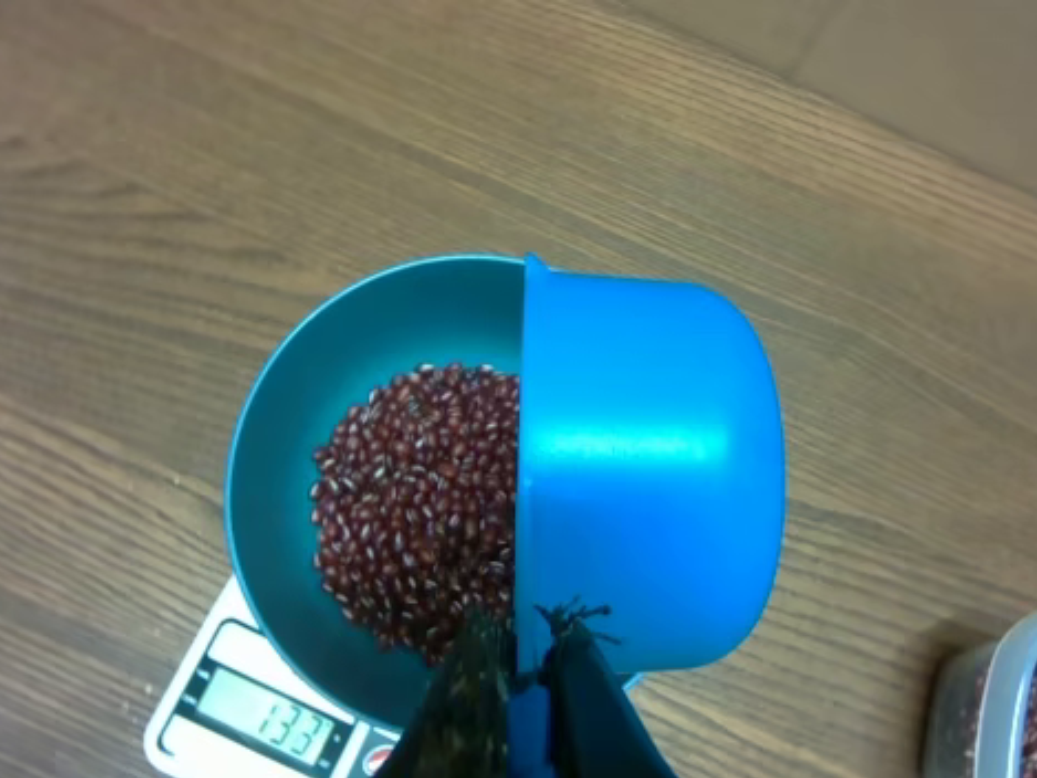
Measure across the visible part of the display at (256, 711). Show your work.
Actual size ≈ 5.2 cm
Edges: (206, 687), (324, 744)
Size in the image = √((324 - 206)² + (744 - 687)²) = 131 px
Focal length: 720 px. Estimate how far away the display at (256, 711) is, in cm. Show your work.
Distance = focal length · actual size / size in the image = 720 · 5.2 / 131 = 28.6 cm
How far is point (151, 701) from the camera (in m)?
0.294
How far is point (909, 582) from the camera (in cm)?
36.4
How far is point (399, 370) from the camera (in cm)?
30.4
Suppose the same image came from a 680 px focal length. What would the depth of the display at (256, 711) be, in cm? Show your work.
Distance = focal length · actual size / size in the image = 680 · 5.2 / 131 = 27.0 cm
